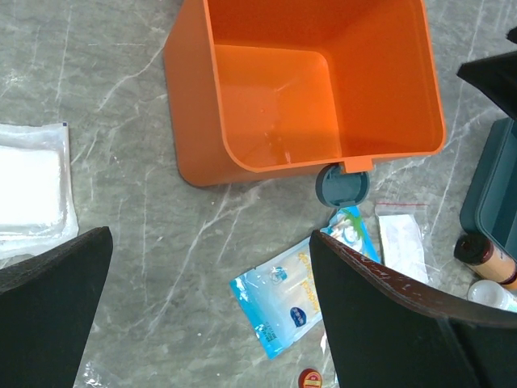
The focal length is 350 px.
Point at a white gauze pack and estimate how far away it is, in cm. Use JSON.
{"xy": [4, 190], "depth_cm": 26.3}
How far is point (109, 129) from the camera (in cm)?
31.4
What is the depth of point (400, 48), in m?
0.331
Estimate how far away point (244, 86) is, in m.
0.371
